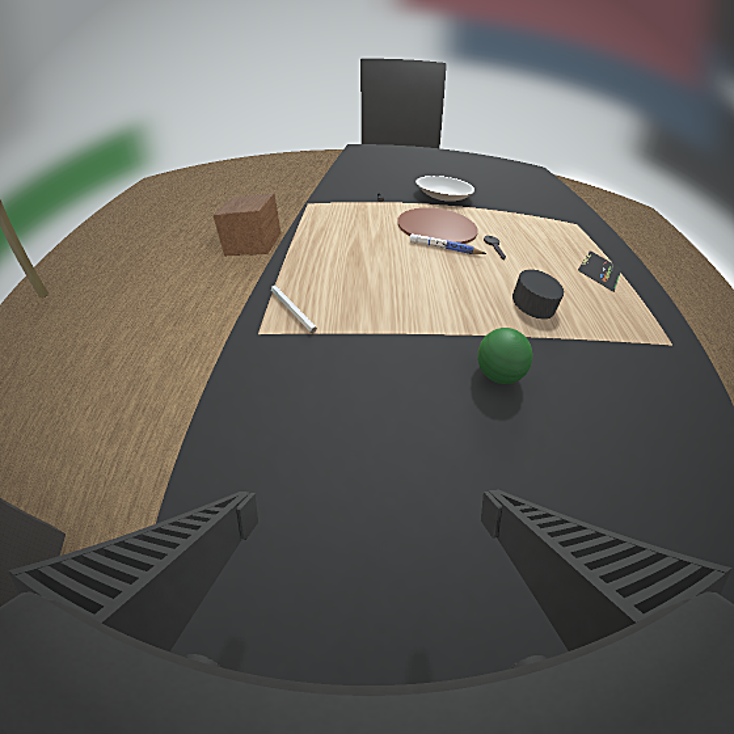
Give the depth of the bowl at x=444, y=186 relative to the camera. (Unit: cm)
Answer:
46.9 cm
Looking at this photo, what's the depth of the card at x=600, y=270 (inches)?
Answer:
13.2 in
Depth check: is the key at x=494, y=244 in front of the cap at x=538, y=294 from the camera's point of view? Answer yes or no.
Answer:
No
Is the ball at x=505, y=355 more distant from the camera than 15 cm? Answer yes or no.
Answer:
Yes
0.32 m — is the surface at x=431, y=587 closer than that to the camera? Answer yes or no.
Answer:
Yes
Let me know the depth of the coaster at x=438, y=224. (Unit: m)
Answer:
0.376 m
